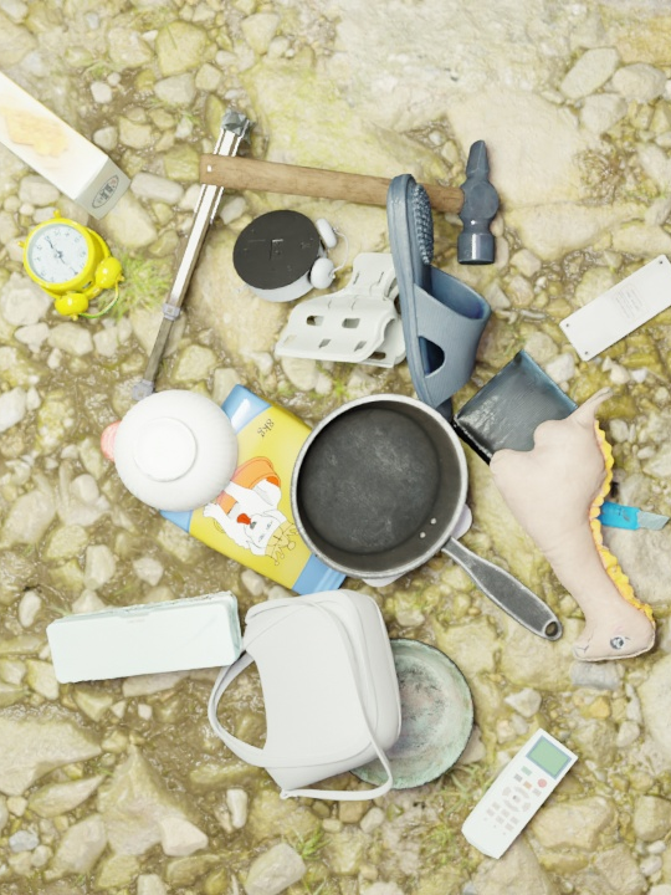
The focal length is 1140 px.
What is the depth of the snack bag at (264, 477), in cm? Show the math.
Edges: (165, 511), (311, 593)
True size ~ 17.3 cm
Apparent size = sqrt((311 - 165)**2 + (593 - 511)**2) = 167 px
Distance from the camera = focal length * true size / apparent size = 1140 * 17.3 / 167 = 118.1 cm
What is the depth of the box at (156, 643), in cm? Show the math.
Edges: (50, 654), (240, 626)
True size ~ 19.8 cm
Apparent size = sqrt((240 - 50)**2 + (654 - 626)**2) = 192 px
Distance from the camera = focal length * true size / apparent size = 1140 * 19.8 / 192 = 117.6 cm
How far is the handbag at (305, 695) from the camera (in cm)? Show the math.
Edges: (326, 591), (324, 800)
True size ~ 21.1 cm
Apparent size = sqrt((326 - 324)**2 + (800 - 591)**2) = 209 px
Distance from the camera = focal length * true size / apparent size = 1140 * 21.1 / 209 = 115.1 cm
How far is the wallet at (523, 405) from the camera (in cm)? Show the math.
Edges: (474, 450), (550, 377)
True size ~ 11.3 cm
Apparent size = sqrt((550 - 474)**2 + (450 - 377)**2) = 105 px
Distance from the camera = focal length * true size / apparent size = 1140 * 11.3 / 105 = 122.7 cm
